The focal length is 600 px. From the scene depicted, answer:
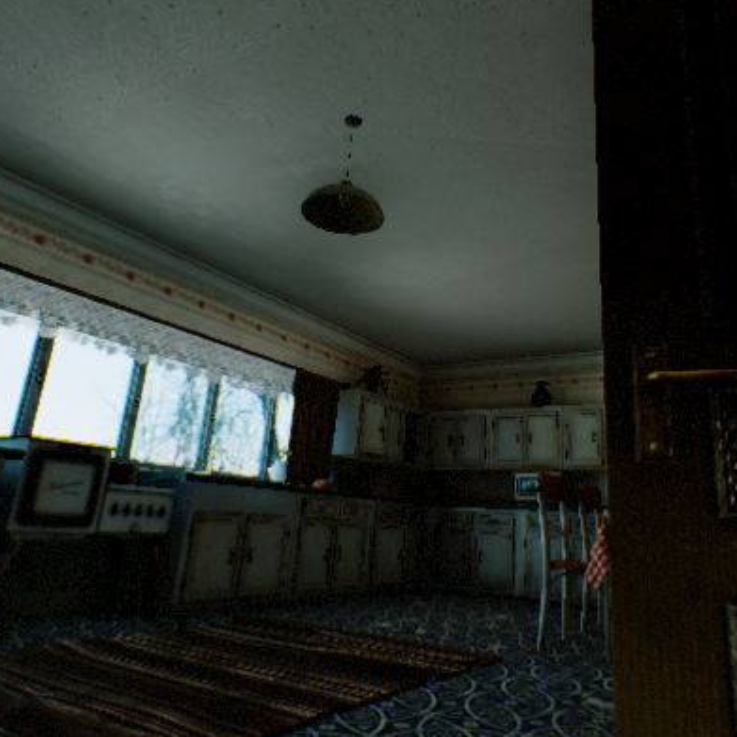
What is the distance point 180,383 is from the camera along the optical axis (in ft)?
247

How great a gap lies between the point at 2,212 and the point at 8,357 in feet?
235

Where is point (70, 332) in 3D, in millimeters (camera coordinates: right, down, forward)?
(-32452, -4289, 70252)

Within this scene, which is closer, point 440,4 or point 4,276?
point 440,4

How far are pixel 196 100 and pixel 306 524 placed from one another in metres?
4.18

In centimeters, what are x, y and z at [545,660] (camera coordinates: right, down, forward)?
(119, 192, 402)

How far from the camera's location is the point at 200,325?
6.34 metres

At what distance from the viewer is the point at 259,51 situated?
3243mm

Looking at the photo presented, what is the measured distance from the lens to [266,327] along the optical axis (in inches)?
279

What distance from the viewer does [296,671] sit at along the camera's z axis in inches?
134

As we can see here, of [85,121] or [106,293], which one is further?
[106,293]

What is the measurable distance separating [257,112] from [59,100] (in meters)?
1.24

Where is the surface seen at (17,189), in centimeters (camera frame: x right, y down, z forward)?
(-270, -142, 492)

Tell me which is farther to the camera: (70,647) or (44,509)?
(44,509)

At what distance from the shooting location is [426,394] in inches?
378

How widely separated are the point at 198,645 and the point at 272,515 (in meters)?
2.06

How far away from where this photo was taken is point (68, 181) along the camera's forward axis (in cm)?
489

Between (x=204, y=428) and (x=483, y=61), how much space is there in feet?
15.2

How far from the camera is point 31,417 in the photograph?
509 centimetres

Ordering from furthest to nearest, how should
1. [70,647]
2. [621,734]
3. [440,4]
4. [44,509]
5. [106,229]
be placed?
1. [106,229]
2. [44,509]
3. [70,647]
4. [440,4]
5. [621,734]

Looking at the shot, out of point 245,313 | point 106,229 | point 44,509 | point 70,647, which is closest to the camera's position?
point 70,647

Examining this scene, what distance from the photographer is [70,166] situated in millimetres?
4657

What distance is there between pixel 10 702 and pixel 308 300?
4.97m
